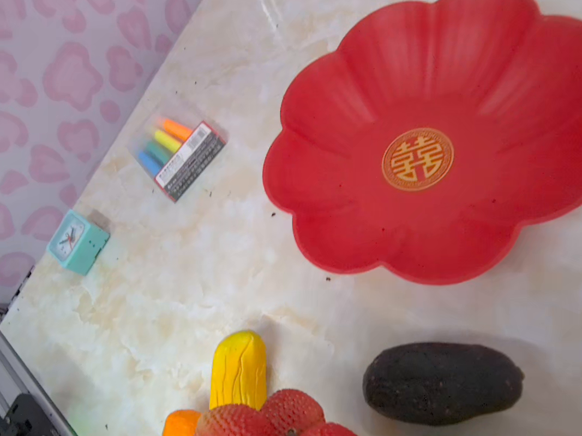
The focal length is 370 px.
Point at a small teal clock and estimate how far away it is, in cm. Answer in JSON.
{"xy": [76, 241], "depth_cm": 45.5}
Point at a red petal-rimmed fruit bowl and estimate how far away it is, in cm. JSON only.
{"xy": [439, 133], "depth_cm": 32.5}
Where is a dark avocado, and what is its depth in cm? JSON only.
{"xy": [439, 383], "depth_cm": 22.1}
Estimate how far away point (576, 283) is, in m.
0.247
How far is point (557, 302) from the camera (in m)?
0.248
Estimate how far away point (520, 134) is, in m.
0.286
